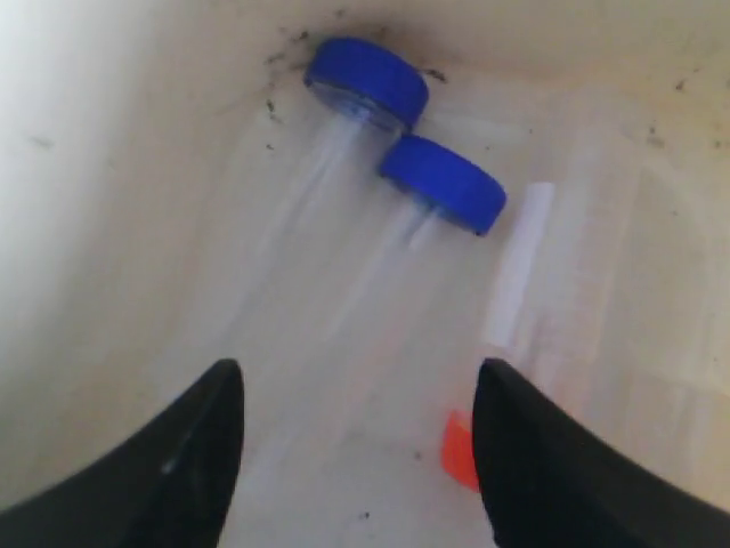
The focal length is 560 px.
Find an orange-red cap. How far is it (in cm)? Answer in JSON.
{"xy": [459, 451], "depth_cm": 16.1}
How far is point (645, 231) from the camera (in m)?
0.16
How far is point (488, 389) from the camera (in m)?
0.11
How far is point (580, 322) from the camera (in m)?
0.16
